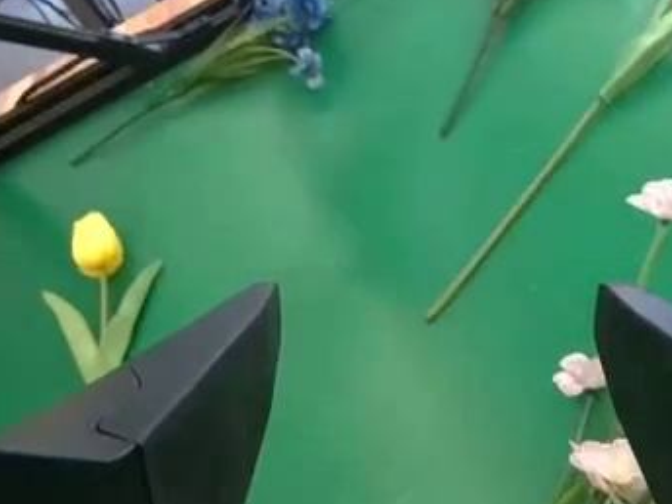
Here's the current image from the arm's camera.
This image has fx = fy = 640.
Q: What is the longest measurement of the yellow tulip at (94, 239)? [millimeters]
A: I'd say 48 mm.
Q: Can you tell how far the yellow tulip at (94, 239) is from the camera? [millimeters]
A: Close to 458 mm.
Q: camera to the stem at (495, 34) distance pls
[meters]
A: Roughly 0.499 m from the viewpoint.
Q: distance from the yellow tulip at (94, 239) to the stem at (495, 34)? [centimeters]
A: roughly 33.8 cm
